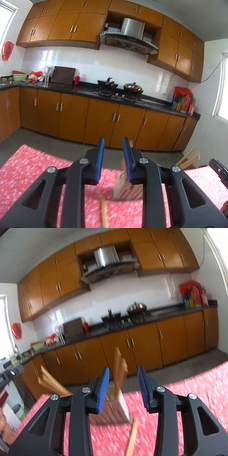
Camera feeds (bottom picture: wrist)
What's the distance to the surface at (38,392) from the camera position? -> 125.7 cm
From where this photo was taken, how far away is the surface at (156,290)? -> 166.4 cm
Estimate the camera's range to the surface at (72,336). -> 184.0 cm
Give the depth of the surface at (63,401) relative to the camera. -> 7.1 cm
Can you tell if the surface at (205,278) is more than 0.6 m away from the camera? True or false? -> True
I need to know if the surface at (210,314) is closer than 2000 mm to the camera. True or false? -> True
